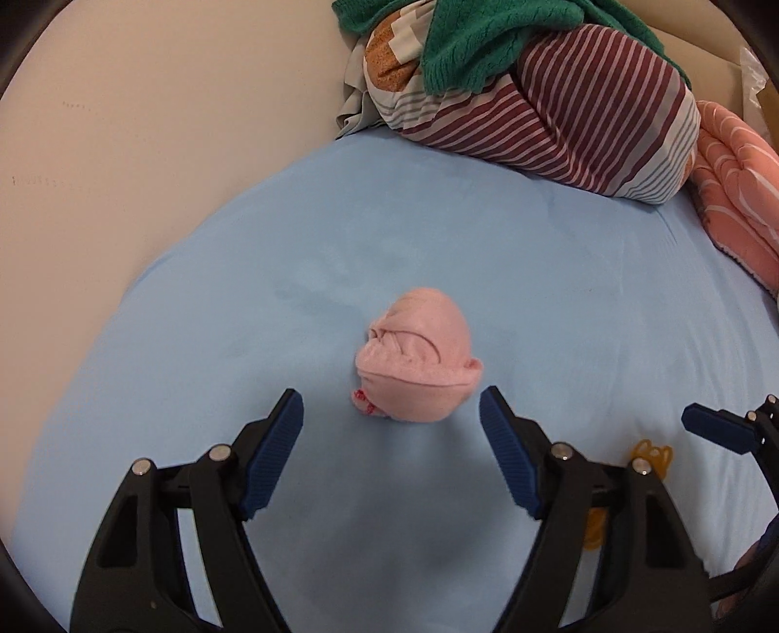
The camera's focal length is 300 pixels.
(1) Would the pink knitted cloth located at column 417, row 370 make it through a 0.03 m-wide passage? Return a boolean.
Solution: false
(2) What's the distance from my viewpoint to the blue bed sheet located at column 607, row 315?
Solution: around 18.4 cm
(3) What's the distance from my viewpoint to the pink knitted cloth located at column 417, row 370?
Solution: around 13.2 cm
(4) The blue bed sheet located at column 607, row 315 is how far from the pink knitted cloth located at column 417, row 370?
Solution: around 16.2 cm
